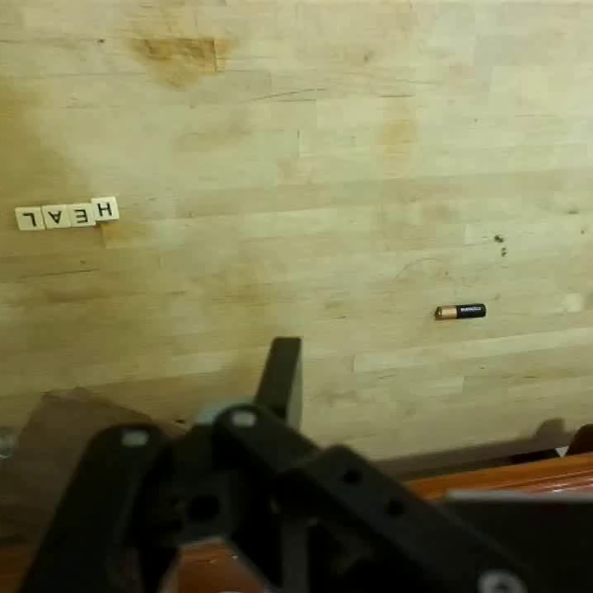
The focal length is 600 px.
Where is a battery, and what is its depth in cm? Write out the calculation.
Pixel: (460, 311)
Edges: (434, 313), (486, 310)
Span in pixels = sqrt((486 - 434)^2 + (313 - 310)^2) = 52 px
Physical span ≈ 5.5 cm
Distance = focal length * physical span / span in pixels = 600 * 5.5 / 52 = 63.5 cm
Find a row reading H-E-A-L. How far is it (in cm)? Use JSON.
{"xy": [67, 215], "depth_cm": 48.2}
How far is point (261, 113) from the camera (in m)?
0.48
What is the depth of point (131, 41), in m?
0.43
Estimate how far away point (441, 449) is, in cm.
72.0
